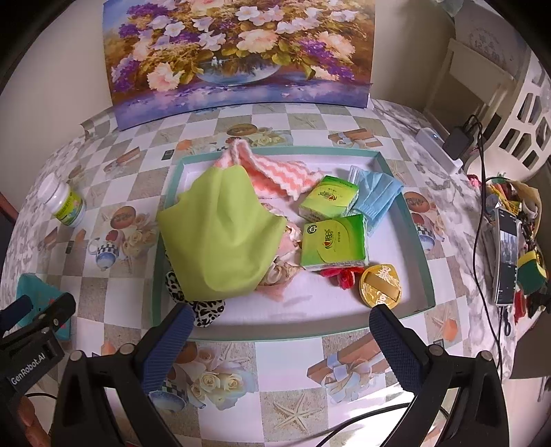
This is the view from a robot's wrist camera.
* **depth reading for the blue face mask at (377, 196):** 0.24 m
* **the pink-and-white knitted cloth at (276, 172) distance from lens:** 0.23 m
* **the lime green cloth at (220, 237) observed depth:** 0.18 m
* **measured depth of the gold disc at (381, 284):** 0.20 m
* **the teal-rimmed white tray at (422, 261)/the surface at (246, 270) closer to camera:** The surface at (246, 270)
